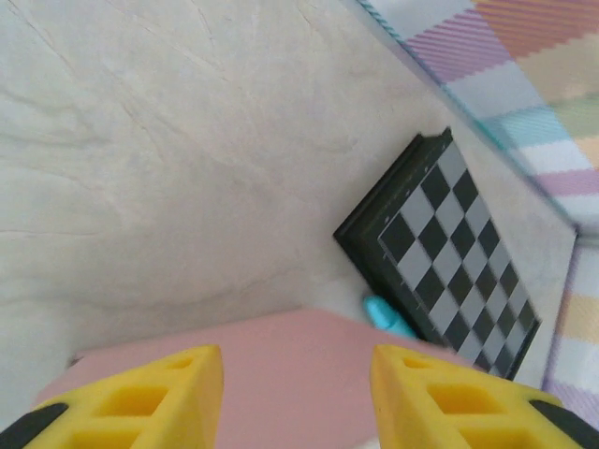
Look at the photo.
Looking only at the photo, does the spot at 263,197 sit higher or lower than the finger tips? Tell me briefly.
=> The spot at 263,197 is higher in the photo.
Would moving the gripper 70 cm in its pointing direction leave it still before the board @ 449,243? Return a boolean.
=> False
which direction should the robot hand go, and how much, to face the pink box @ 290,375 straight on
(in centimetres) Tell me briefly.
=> Translate 0.3 cm left and 10.3 cm down.
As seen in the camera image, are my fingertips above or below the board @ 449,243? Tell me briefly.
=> The fingertips appear below the board @ 449,243 in the camera image.
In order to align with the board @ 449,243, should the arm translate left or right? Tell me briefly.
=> Easy: right.
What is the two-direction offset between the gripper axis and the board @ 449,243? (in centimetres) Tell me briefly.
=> You'd move 17.8 cm right and 13.0 cm down.
